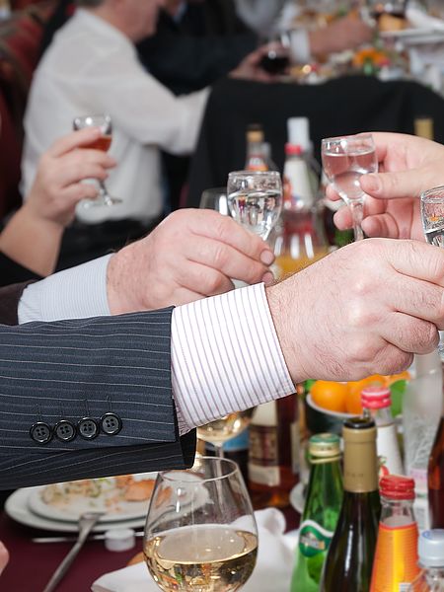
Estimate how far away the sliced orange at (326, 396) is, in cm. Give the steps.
Edges: (309, 393), (348, 393)
Actual size ~ 3.3 cm
Size in pixels = 348 - 309 = 39 px
Focal length ~ 1720 px
Distance = focal length * actual size / size in pixels = 1720 * 3.3 / 39 = 145.5 cm
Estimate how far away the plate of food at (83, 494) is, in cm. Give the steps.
Edges: (28, 507), (152, 492)
Actual size ~ 10.1 cm
Size in pixels = sqrt((152 - 28)**2 + (507 - 492)**2) = 125 px
Distance = focal length * actual size / size in pixels = 1720 * 10.1 / 125 = 139.0 cm
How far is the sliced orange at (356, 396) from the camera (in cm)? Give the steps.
Edges: (347, 385), (387, 385)
Actual size ~ 3.4 cm
Size in pixels = 387 - 347 = 40 px
Distance = focal length * actual size / size in pixels = 1720 * 3.4 / 40 = 146.2 cm
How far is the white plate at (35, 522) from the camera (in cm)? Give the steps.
Edges: (10, 496), (141, 527)
Actual size ~ 10.5 cm
Size in pixels = sqrt((141 - 10)**2 + (527 - 496)**2) = 135 px
Distance = focal length * actual size / size in pixels = 1720 * 10.5 / 135 = 133.8 cm
